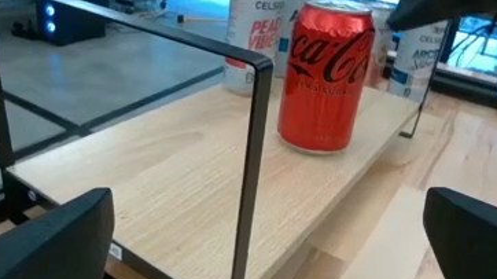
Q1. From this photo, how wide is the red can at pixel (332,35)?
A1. Around 0.065 metres.

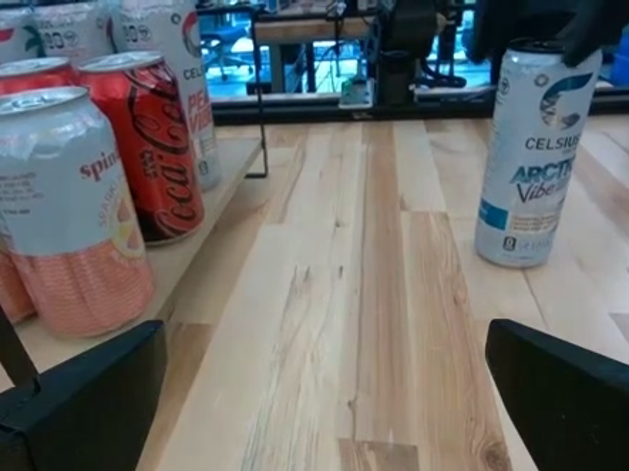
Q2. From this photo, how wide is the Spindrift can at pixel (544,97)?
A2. Around 0.058 metres.

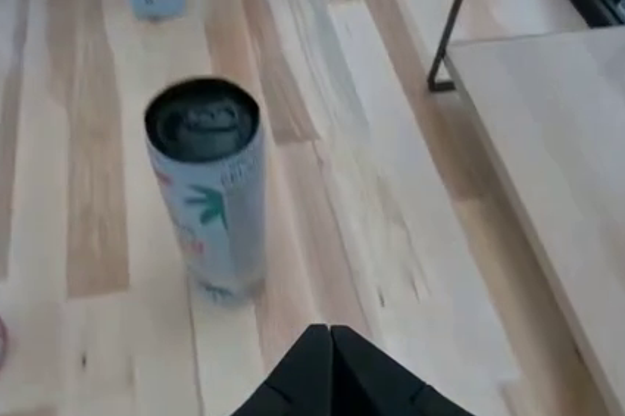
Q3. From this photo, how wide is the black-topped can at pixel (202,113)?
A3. Around 0.050 metres.

